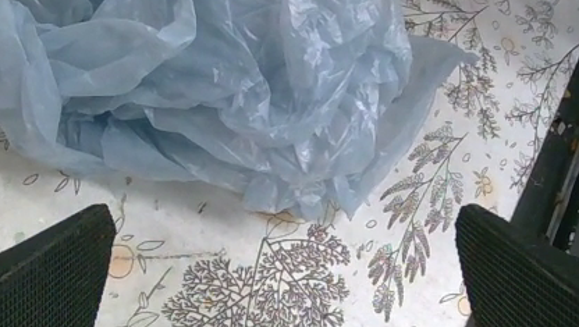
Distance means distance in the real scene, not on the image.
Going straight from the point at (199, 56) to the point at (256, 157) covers 3.7cm.
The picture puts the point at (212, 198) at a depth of 25.0cm.
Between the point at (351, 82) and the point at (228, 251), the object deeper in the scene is the point at (228, 251).
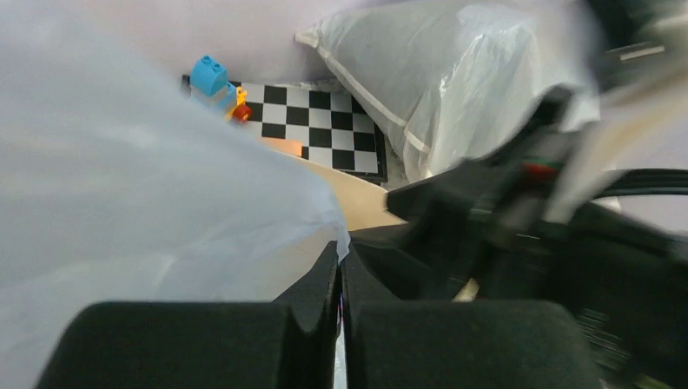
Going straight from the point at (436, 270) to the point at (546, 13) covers 47.9cm.
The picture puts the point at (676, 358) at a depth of 10.1cm.
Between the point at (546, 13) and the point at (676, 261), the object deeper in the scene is the point at (546, 13).
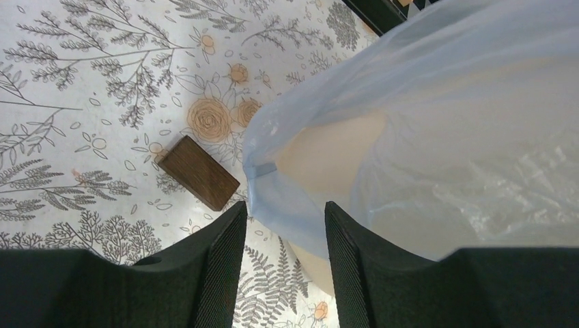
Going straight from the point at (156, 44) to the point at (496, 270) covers 26.2cm.
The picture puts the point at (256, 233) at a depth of 26.9cm.
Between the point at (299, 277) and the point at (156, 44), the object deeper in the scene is the point at (299, 277).
